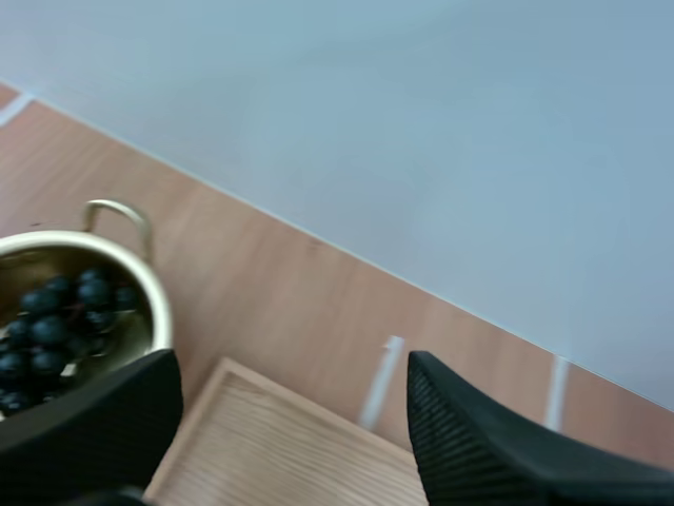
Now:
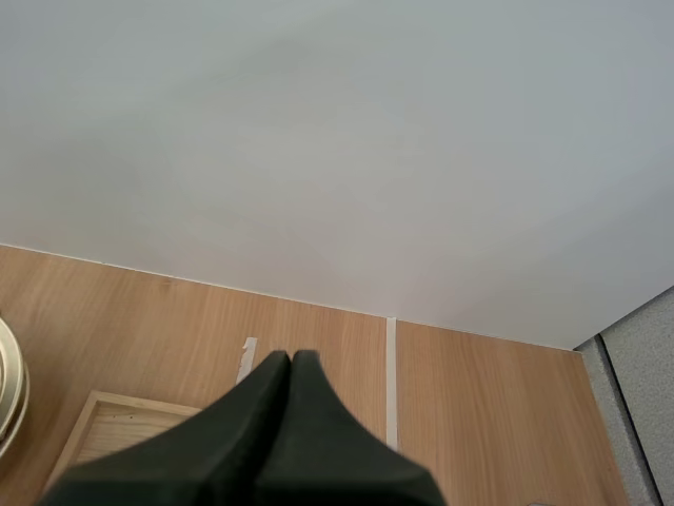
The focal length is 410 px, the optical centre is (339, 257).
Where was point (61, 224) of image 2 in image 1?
[225, 153]
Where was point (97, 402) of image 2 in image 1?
[227, 371]
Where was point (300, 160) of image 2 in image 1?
[577, 156]
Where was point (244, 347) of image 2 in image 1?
[387, 346]
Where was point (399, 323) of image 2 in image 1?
[572, 366]
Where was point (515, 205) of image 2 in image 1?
out of view
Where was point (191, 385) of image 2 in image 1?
[323, 374]
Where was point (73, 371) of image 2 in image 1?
[205, 322]
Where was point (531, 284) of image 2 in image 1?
out of view
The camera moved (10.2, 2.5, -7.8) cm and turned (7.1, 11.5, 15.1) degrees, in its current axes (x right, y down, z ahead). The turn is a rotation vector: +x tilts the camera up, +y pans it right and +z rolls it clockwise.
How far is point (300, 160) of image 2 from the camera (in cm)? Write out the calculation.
In image 1: (577, 156)
Lens distortion: small
Without the rotation = (577, 156) rotated by (-7.1, -11.5, -15.1) degrees = (450, 172)
Parallax in x = 450 - 300 = 150 px
Pixels from centre = 450 - 339 = 111 px
Depth = (focal length · move right - pixels from centre · move ahead) / parallax = (410 · 10.2 - 111 · (-7.8)) / 150 = (4182 - (-865.8)) / 150 = 5047.8 / 150 = 33.7 cm
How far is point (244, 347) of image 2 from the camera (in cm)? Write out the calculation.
In image 1: (387, 346)
Lens distortion: small
Without the rotation = (387, 346) rotated by (-7.1, -11.5, -15.1) degrees = (334, 394)
Parallax in x = 334 - 244 = 90 px
Pixels from centre = 334 - 339 = -5 px
Depth = (focal length · move right - pixels from centre · move ahead) / parallax = (410 · 10.2 - (-5) · (-7.8)) / 90 = (4182 - 39) / 90 = 4143 / 90 = 46.0 cm
